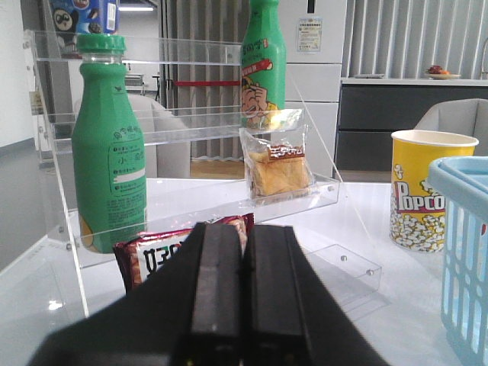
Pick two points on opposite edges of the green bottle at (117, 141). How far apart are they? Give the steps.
Physical size ~ 6.1 cm
Endpoints: (73, 145), (142, 140)
Size in the image = sqrt((142 - 73)**2 + (145 - 140)**2) = 69 px
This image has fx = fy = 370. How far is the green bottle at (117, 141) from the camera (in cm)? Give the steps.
Depth = focal length * physical size / size in the image = 370 * 6.1 / 69 = 32.7 cm
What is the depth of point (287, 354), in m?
0.07
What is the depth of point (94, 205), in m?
0.35
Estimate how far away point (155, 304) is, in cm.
7.3
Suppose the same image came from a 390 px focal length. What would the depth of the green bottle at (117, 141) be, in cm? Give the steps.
Depth = focal length * physical size / size in the image = 390 * 6.1 / 69 = 34.5 cm
